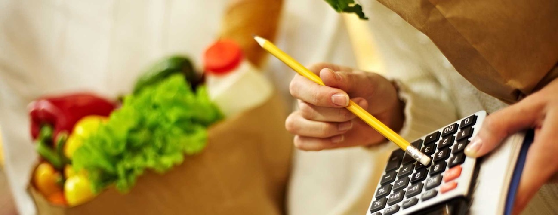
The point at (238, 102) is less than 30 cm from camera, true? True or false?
False.
